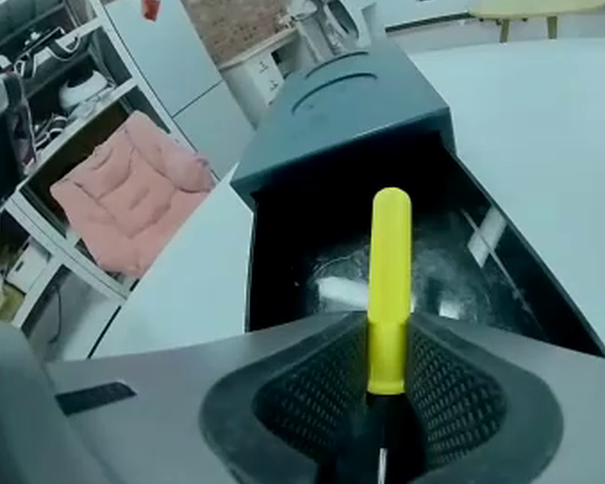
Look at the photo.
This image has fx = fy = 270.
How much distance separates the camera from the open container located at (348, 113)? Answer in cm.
18.4
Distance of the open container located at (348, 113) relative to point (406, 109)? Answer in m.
0.047
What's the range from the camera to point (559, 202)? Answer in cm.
13.7
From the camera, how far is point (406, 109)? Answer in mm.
152
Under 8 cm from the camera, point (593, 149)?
no
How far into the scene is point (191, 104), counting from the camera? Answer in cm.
186.5
